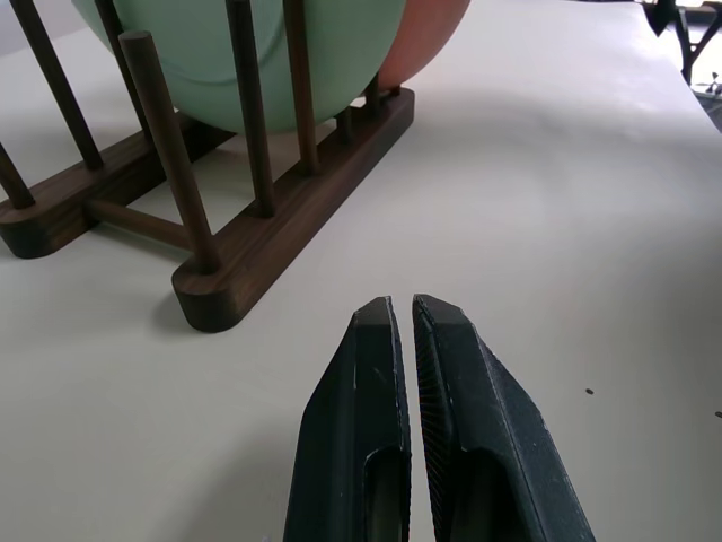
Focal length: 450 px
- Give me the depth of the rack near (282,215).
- 7.7 in
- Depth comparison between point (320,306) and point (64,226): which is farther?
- point (64,226)
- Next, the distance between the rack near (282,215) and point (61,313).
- 3.8 in
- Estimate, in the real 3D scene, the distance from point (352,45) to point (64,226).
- 6.1 in
